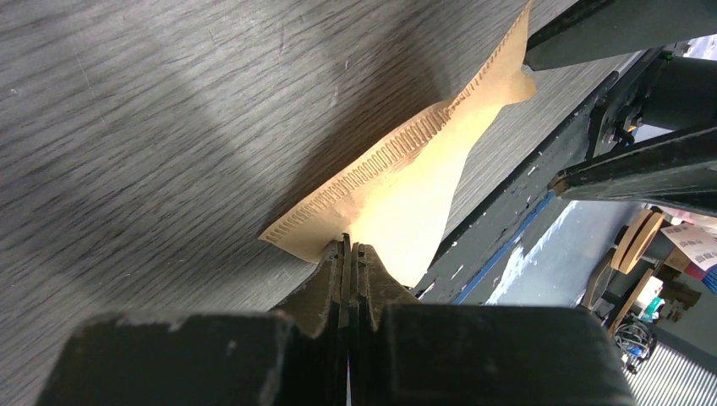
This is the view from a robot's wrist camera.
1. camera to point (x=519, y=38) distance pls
About 4.9 inches.
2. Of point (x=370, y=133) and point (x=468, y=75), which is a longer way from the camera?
Probably point (x=468, y=75).
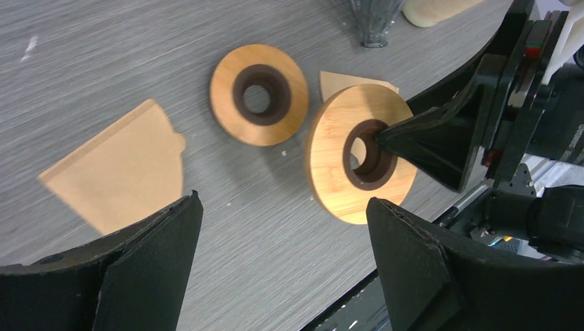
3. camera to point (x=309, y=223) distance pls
About 13.6 inches.
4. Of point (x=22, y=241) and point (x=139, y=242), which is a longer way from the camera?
Probably point (x=22, y=241).
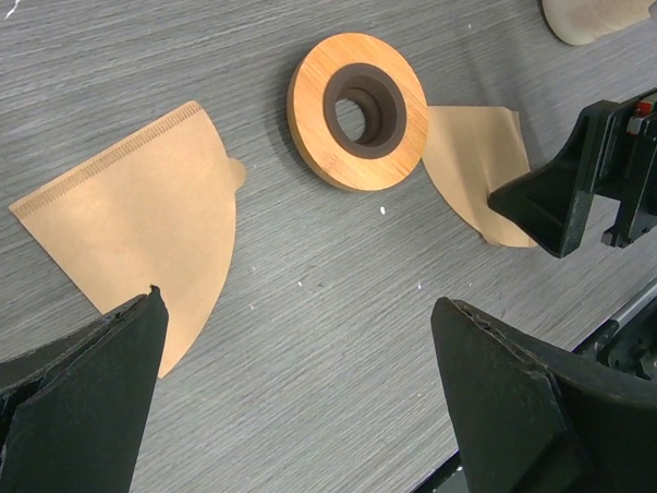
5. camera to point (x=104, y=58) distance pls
About 9.8 inches.
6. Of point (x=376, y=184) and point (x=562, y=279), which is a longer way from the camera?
Probably point (x=562, y=279).
